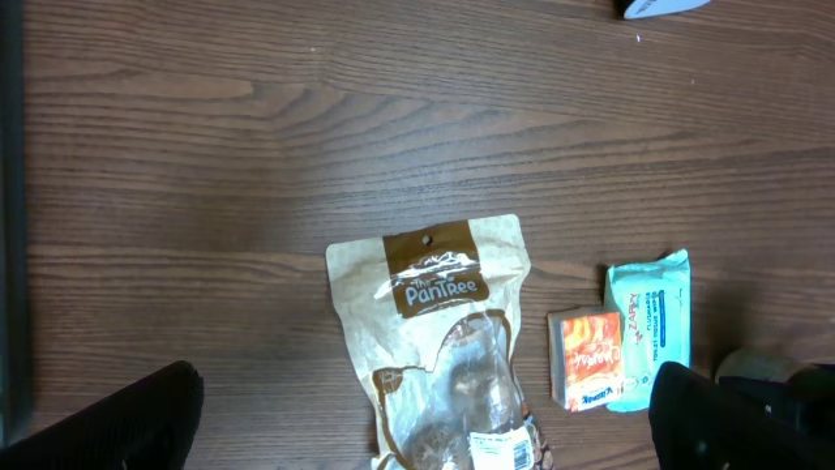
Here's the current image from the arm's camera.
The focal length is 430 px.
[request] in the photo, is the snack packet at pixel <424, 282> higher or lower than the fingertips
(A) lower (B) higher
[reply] B
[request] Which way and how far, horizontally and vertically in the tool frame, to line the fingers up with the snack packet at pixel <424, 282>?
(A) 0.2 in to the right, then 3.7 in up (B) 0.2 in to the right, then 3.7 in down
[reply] B
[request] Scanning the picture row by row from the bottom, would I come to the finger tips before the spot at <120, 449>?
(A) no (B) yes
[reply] A
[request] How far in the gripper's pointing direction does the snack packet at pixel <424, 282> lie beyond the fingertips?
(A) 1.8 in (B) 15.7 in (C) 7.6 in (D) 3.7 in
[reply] C
